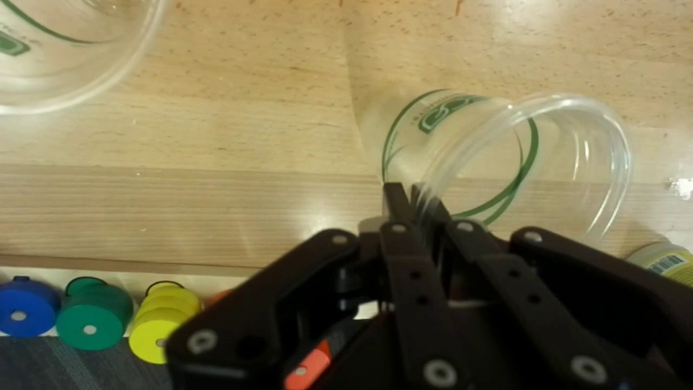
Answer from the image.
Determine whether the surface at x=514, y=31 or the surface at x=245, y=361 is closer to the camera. The surface at x=245, y=361
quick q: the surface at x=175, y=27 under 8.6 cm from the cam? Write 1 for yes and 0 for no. 0
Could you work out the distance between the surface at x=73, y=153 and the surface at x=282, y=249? About 13.3 cm
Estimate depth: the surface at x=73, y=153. About 22.1 cm
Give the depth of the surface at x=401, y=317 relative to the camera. About 8.1 cm
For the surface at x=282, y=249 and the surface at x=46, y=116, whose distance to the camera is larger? The surface at x=282, y=249
